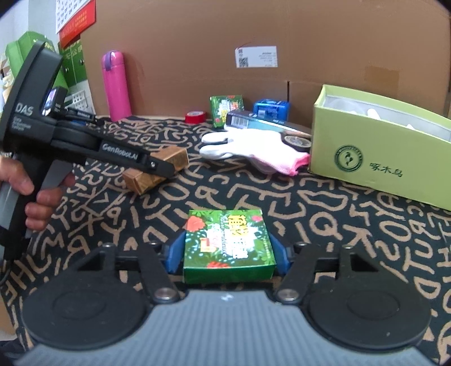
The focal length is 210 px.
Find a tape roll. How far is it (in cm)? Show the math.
Pixel: (194, 117)
Opposite edges: (185, 117), (206, 117)
Apparent span = 206 - 185 = 21 px
True span ≈ 4.5 cm
Depth = focal length · true span / apparent span = 210 · 4.5 / 21 = 45.0 cm
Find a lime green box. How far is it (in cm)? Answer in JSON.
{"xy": [398, 154], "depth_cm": 17.0}
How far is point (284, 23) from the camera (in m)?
0.271
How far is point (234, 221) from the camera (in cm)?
13.3
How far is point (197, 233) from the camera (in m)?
0.124
